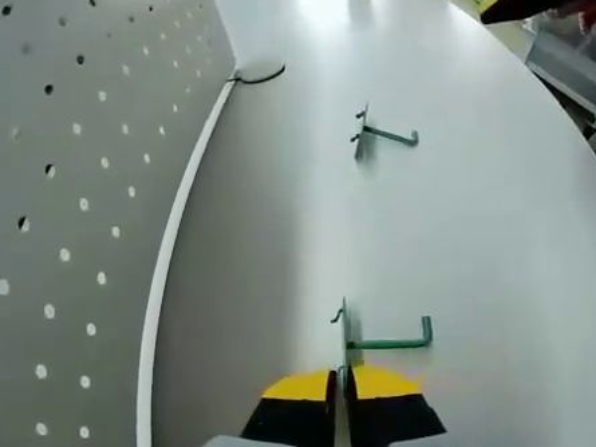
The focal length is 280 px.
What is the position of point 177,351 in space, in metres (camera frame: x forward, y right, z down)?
(0.139, -0.071, 0.070)

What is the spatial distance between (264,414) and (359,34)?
1.296ft

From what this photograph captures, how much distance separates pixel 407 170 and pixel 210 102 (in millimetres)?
183

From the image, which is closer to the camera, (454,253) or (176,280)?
(454,253)

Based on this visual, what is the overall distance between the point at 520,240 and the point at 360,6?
0.481 meters

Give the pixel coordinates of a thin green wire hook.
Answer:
[387,343]

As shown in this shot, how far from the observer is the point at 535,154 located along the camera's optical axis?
0.157m

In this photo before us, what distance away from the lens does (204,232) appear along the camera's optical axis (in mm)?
178

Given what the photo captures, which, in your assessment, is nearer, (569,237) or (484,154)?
(569,237)

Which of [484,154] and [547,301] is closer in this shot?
[547,301]

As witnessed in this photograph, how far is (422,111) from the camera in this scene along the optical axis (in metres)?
0.199

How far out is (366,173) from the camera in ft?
0.576

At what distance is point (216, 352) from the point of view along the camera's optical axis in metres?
0.135

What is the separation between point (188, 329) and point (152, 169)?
9.9 centimetres

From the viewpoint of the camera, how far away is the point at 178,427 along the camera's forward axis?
0.115m

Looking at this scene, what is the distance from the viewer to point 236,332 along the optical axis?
5.46 inches

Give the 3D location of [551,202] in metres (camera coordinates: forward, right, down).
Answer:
(0.134, 0.168, -0.017)

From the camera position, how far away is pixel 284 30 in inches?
14.15
